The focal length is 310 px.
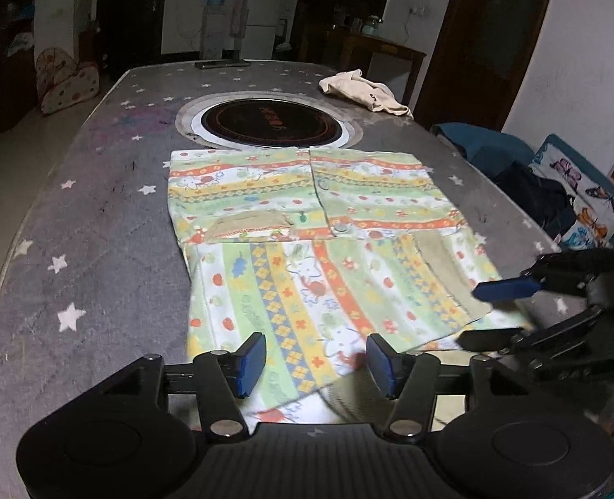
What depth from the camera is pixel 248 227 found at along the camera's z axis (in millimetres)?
259

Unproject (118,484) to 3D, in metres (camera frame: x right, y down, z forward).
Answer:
(-0.034, 0.041, 0.034)

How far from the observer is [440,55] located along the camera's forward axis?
190.8cm

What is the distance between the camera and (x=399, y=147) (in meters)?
0.48

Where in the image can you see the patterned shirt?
[315, 238]

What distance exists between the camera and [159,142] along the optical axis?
37.6 cm

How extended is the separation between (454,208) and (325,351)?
25.9 cm

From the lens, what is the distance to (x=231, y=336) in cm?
18.1

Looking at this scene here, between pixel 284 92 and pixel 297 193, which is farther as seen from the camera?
pixel 284 92

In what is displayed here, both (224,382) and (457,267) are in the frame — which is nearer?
(224,382)

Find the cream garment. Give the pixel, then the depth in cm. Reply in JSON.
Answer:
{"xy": [364, 90], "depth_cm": 61.7}

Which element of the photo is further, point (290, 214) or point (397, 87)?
point (397, 87)

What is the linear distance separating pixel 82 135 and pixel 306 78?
58.8 centimetres

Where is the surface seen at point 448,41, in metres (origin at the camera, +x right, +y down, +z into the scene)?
(1.081, -1.652, 1.817)

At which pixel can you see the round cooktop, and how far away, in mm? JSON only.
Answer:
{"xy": [269, 118], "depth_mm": 486}

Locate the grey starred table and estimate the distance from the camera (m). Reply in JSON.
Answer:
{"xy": [74, 238], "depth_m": 0.227}

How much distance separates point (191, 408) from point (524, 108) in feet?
7.03

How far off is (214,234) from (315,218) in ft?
0.31

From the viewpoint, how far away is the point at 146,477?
0.04 meters

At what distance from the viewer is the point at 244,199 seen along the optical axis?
0.965ft

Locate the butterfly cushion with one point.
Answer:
(588, 206)

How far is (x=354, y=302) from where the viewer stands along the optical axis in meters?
0.21
